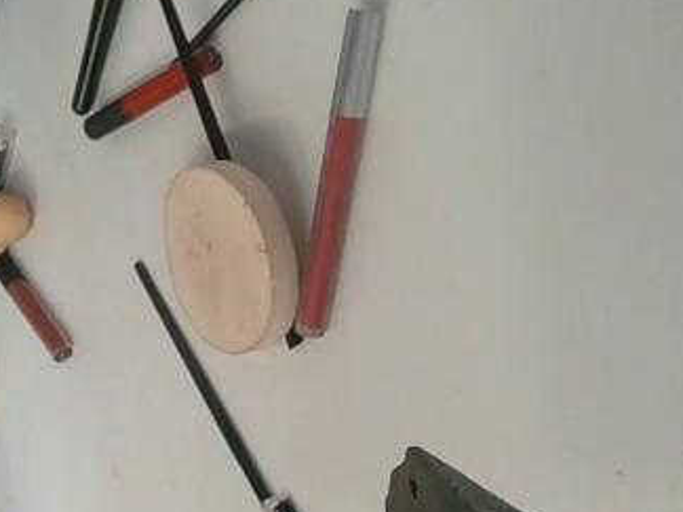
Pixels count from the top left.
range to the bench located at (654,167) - 301 millimetres.
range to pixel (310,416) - 406 millimetres.
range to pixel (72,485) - 552 millimetres.
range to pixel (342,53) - 366 millimetres.
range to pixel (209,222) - 406 millimetres.
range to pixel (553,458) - 329 millimetres.
